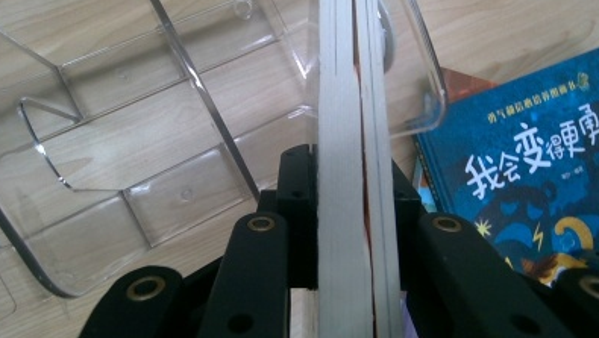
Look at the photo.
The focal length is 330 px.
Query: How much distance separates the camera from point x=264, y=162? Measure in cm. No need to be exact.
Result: about 25 cm
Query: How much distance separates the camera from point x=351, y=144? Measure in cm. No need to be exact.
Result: about 8 cm
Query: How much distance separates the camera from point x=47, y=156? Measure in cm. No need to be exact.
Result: about 23 cm
